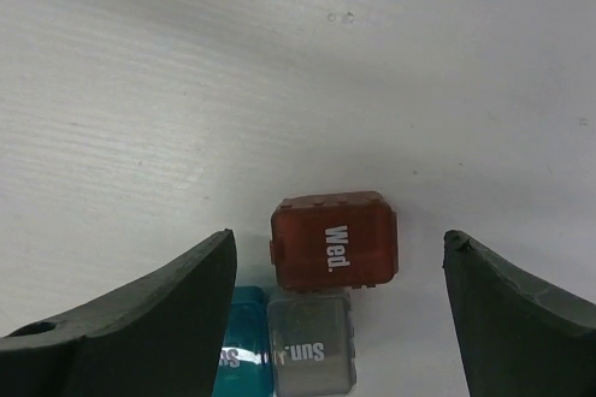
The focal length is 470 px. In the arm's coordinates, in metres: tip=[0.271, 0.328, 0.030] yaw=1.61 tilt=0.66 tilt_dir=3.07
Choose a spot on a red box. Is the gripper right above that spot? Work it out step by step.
Red box: pixel (334, 238)
Where the gripper would land: (339, 239)
Offset right in the picture: about -0.002 m
Offset up in the picture: about 0.001 m
Picture right, in the arm's axes = (cos(yaw), sin(yaw)) = (cos(1.61), sin(1.61)) = (-0.039, 0.999)
Picture up, in the arm's axes = (-sin(yaw), cos(yaw)) = (-0.999, -0.039)
Move = offset right * picture right + offset up * picture up = -0.002 * (-0.039, 0.999) + 0.001 * (-0.999, -0.039) = (-0.001, -0.002) m
Goal = tip + move = (0.271, 0.328) + (-0.001, -0.002) = (0.270, 0.326) m
Length of the move = sqrt((-0.001)^2 + (-0.002)^2) = 0.002 m
Lined up (within 0.02 m)? 0.002 < 0.02, so yes
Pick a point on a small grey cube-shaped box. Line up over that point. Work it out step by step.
Small grey cube-shaped box: pixel (310, 326)
Where the gripper would land: (339, 239)
Offset right in the picture: about -0.009 m
Offset up in the picture: about -0.030 m
Picture right, in the arm's axes = (cos(yaw), sin(yaw)) = (cos(1.61), sin(1.61)) = (-0.039, 0.999)
Picture up, in the arm's axes = (-sin(yaw), cos(yaw)) = (-0.999, -0.039)
Move = offset right * picture right + offset up * picture up = -0.009 * (-0.039, 0.999) + (-0.030) * (-0.999, -0.039) = (0.030, -0.008) m
Goal = tip + move = (0.271, 0.328) + (0.030, -0.008) = (0.301, 0.320) m
Length of the move = sqrt(0.030^2 + (-0.008)^2) = 0.031 m
Lined up already (within 0.02 m)? 0.031 >= 0.02, so no
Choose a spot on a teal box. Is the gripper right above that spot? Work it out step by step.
Teal box: pixel (245, 371)
Where the gripper would land: (339, 239)
Offset right in the picture: about -0.032 m
Offset up in the picture: about -0.045 m
Picture right, in the arm's axes = (cos(yaw), sin(yaw)) = (cos(1.61), sin(1.61)) = (-0.039, 0.999)
Picture up, in the arm's axes = (-sin(yaw), cos(yaw)) = (-0.999, -0.039)
Move = offset right * picture right + offset up * picture up = -0.032 * (-0.039, 0.999) + (-0.045) * (-0.999, -0.039) = (0.046, -0.030) m
Goal = tip + move = (0.271, 0.328) + (0.046, -0.030) = (0.317, 0.298) m
Length of the move = sqrt(0.046^2 + (-0.030)^2) = 0.055 m
Lined up (within 0.02 m)? 0.055 >= 0.02, so no
